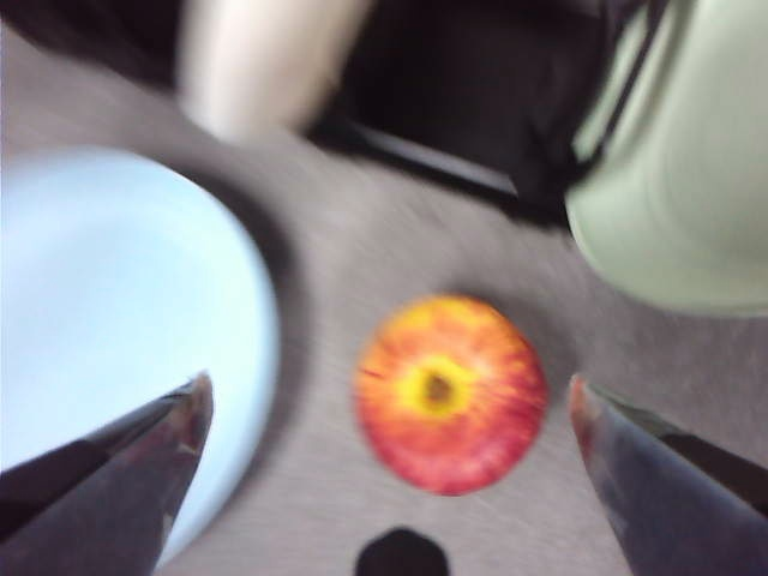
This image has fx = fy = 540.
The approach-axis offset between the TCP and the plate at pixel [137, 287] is 140 mm.
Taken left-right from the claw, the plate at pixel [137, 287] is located 129 mm to the left.
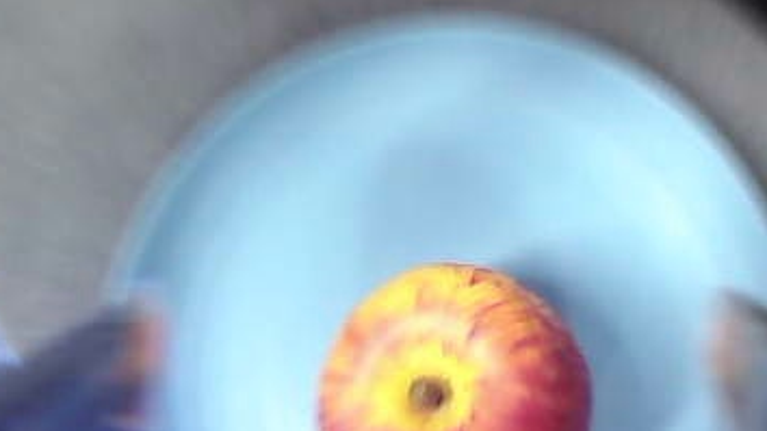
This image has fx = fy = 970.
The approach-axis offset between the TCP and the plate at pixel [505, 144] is 178 mm.
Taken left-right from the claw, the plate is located 22 mm to the right.
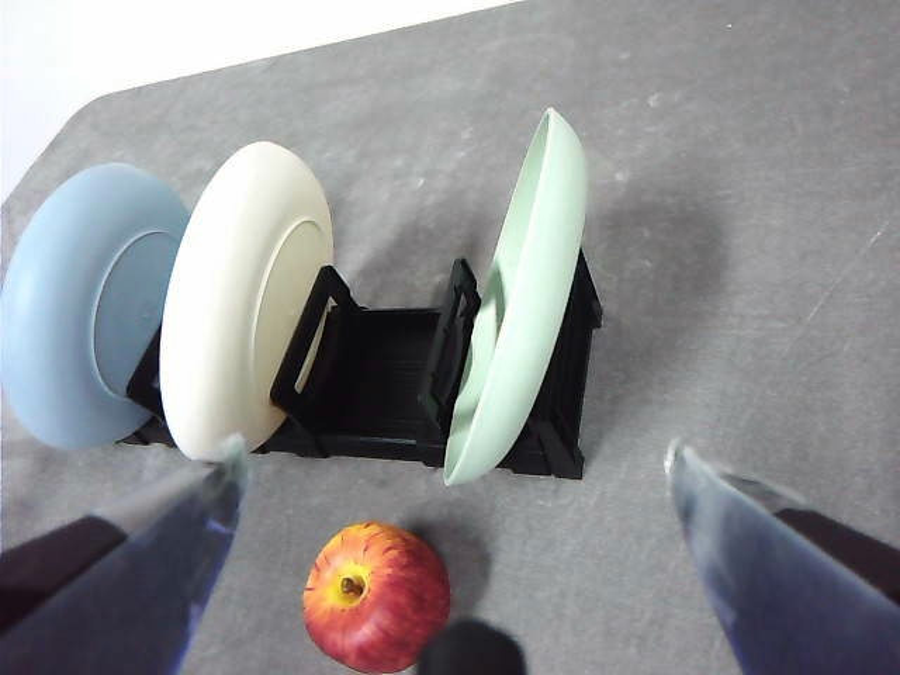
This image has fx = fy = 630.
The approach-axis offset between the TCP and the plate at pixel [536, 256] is 127 mm.
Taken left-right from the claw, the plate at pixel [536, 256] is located 30 mm to the right.
